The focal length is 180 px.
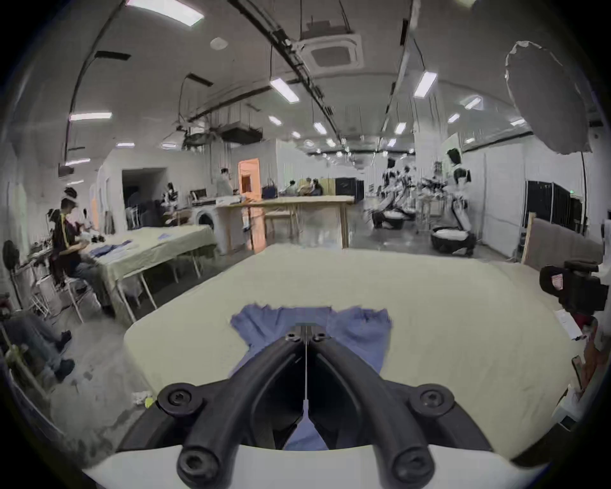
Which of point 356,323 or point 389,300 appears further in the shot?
point 389,300

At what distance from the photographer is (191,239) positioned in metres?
1.510

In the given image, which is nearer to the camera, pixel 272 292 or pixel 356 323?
pixel 356 323

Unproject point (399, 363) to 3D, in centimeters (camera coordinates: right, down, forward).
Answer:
(22.8, 28.7, 34.1)

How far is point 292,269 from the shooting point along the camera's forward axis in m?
0.931

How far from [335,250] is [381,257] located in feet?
0.991

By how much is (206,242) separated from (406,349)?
1.881 metres

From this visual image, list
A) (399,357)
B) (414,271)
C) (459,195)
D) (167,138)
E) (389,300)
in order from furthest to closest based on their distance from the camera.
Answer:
1. (167,138)
2. (459,195)
3. (414,271)
4. (389,300)
5. (399,357)

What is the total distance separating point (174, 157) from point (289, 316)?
7.750m

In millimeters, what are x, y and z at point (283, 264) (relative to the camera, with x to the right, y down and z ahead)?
(-126, 106, 1007)

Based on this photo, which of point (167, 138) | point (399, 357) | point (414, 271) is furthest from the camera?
point (167, 138)

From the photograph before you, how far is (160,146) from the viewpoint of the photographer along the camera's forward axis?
4546 mm

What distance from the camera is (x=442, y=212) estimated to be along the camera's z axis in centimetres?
387.4

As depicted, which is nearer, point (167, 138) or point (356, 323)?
point (356, 323)

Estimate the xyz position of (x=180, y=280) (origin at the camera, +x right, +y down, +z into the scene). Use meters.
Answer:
(-1.441, 0.411, 1.741)

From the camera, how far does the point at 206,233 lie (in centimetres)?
169.9

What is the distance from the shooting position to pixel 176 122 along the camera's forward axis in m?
4.350

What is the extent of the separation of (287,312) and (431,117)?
682.5 cm

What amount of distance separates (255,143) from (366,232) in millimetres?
6073

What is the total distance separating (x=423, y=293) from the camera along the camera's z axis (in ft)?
2.028

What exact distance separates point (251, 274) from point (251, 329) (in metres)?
0.428

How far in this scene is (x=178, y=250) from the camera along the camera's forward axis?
1360mm

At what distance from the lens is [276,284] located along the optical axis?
2.555 feet
